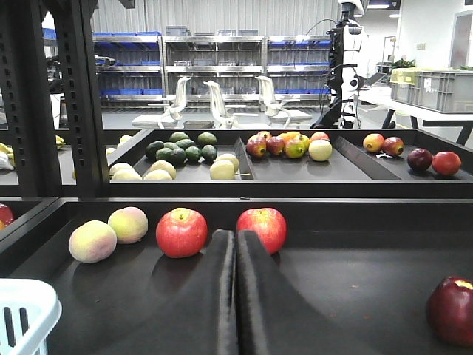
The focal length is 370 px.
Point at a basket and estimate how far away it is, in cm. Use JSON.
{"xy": [30, 305], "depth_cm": 36.2}
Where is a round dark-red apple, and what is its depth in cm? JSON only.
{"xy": [267, 221], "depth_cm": 68.8}
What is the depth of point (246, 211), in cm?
72.8
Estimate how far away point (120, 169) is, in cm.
102.1
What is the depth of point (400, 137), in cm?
154.9
